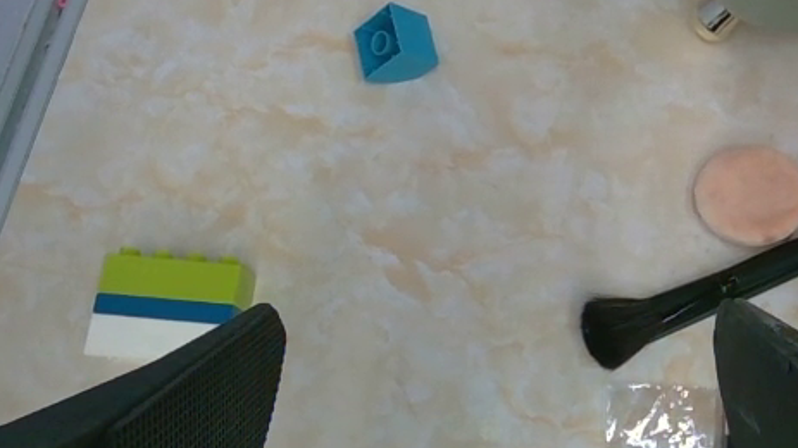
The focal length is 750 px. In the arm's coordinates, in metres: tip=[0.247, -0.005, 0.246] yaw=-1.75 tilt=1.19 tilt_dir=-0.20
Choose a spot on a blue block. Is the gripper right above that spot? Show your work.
Blue block: pixel (392, 37)
Spot straight below the gripper: (467, 410)
Gap right in the picture ≈ -0.045 m
Gap up in the picture ≈ 0.190 m
Picture right, in the arm's axes = (cos(yaw), sin(yaw)) = (cos(-1.75), sin(-1.75)) = (-0.178, -0.984)
Picture up, in the arm's axes = (-sin(yaw), cos(yaw)) = (0.984, -0.178)
Move = gap right × picture right + gap up × picture up = -0.045 × (-0.178, -0.984) + 0.190 × (0.984, -0.178) = (0.195, 0.010) m
Target = tip + move = (0.247, -0.005) + (0.195, 0.010) = (0.442, 0.005) m
Distance to move = √(0.195² + 0.010²) = 0.195 m
Lined up (within 0.02 m)? 0.195 ≥ 0.02, so no
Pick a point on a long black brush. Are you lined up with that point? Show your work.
Long black brush: pixel (624, 324)
Spot straight below the gripper: (467, 410)
Gap right in the picture ≈ 0.077 m
Gap up in the picture ≈ 0.041 m
Picture right, in the arm's axes = (cos(yaw), sin(yaw)) = (cos(-1.75), sin(-1.75)) = (-0.178, -0.984)
Picture up, in the arm's axes = (-sin(yaw), cos(yaw)) = (0.984, -0.178)
Move = gap right × picture right + gap up × picture up = 0.077 × (-0.178, -0.984) + 0.041 × (0.984, -0.178) = (0.027, -0.083) m
Target = tip + move = (0.247, -0.005) + (0.027, -0.083) = (0.274, -0.088) m
Distance to move = √(0.027² + (-0.083)²) = 0.087 m
Lined up (within 0.02 m)? 0.087 ≥ 0.02, so no
